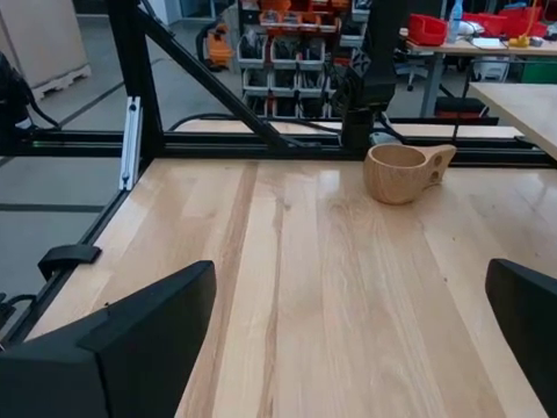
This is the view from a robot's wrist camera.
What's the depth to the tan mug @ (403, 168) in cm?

51.8 cm

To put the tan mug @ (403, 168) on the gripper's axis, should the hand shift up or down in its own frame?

Down

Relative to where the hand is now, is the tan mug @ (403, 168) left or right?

Right

